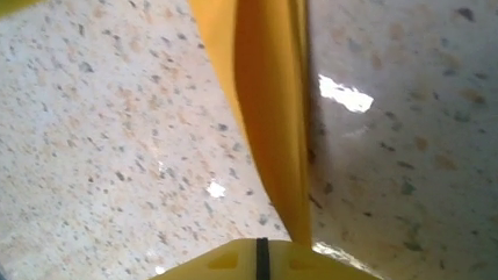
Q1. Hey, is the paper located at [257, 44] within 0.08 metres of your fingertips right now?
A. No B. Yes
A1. B

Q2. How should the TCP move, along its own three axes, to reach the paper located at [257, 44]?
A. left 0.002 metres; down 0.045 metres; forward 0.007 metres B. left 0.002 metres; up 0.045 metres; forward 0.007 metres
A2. B

